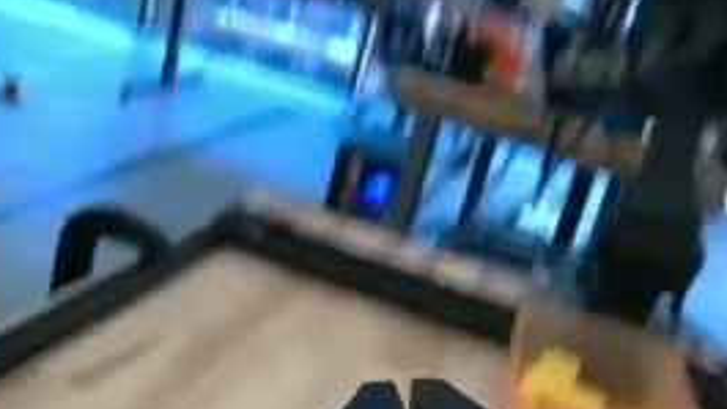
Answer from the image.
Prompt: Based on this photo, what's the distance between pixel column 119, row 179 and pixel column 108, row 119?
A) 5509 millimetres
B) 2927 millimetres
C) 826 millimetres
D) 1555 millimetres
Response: C)

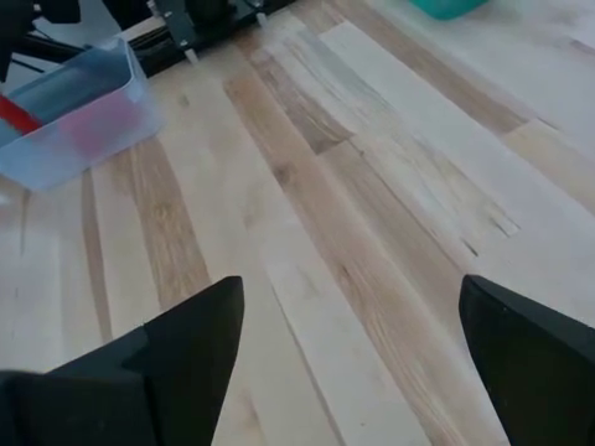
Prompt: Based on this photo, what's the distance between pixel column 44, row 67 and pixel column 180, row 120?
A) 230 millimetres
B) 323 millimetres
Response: A)

